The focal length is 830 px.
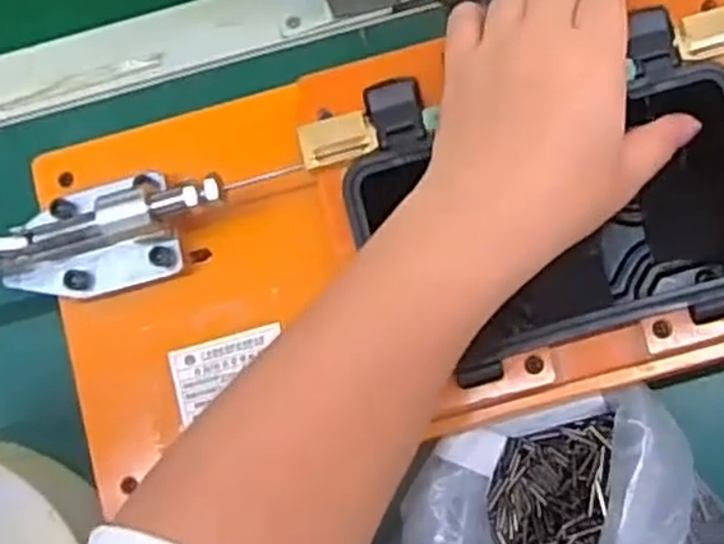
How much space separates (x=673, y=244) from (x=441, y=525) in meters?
0.18

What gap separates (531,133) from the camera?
296 millimetres

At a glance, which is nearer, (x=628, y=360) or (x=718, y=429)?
(x=628, y=360)

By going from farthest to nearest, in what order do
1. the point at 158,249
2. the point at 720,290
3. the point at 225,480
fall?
the point at 158,249 > the point at 720,290 > the point at 225,480

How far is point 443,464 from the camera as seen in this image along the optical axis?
39.0cm

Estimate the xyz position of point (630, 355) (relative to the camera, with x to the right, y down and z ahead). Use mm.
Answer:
(115, 36, 343)

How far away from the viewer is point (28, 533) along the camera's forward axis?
432 millimetres

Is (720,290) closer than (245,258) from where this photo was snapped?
Yes

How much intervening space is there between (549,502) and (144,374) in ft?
0.67

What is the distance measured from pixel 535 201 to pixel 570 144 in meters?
0.02

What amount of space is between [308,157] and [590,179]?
0.13m

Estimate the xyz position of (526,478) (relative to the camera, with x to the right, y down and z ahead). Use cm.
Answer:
(8.4, 10.5, 40.9)

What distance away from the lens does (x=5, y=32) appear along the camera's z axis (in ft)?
2.07

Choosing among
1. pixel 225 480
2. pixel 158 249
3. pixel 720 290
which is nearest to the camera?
pixel 225 480

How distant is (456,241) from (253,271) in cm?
13.7

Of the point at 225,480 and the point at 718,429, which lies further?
the point at 718,429

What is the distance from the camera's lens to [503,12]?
0.34 metres

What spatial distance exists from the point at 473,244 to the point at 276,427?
0.307ft

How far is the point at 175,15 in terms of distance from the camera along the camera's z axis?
0.52 metres

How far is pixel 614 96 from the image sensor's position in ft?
1.01

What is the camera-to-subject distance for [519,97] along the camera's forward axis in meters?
0.30

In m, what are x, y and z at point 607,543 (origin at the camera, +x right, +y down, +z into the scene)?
(0.116, 0.129, 0.373)

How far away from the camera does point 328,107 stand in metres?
0.39
